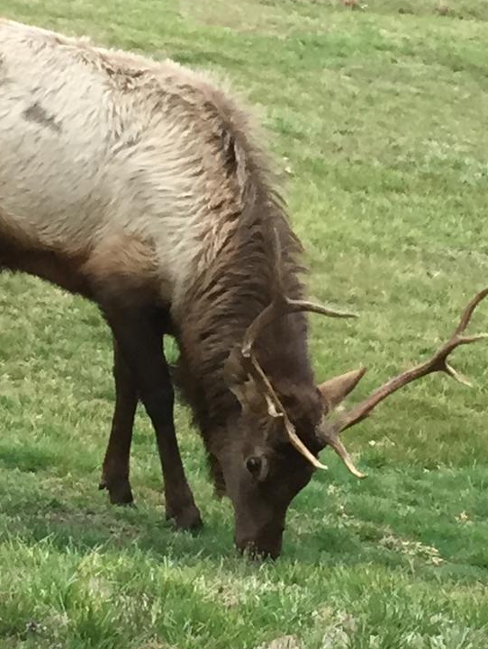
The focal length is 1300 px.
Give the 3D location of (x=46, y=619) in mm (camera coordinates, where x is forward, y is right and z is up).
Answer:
(4019, -613, -917)

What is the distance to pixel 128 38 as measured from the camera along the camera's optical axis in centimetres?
2383

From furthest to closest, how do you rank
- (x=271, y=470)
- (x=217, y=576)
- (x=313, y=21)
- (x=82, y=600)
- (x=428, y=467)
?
(x=313, y=21), (x=428, y=467), (x=271, y=470), (x=217, y=576), (x=82, y=600)

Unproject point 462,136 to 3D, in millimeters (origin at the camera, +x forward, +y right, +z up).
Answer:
(23563, 3918, 3384)

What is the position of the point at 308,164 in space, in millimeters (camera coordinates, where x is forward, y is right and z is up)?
(20093, 987, 2451)

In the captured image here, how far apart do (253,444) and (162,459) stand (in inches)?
36.2

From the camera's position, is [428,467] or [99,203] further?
[428,467]

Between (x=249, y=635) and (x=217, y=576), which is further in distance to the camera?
(x=217, y=576)

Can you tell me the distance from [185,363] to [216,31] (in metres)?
19.4

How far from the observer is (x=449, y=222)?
62.2 feet

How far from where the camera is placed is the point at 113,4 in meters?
26.7

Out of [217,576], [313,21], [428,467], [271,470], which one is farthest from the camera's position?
[313,21]

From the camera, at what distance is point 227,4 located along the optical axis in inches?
1156

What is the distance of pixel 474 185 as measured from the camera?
2088 centimetres

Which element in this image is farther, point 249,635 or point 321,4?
point 321,4

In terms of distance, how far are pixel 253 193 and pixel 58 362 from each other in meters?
4.99

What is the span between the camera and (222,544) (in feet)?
23.9

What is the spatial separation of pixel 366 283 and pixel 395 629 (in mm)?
11528

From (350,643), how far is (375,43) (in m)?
24.8

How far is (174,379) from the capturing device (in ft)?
25.1

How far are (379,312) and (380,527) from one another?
21.6 feet

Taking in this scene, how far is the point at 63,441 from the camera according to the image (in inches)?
378

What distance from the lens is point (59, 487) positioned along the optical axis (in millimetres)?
8197
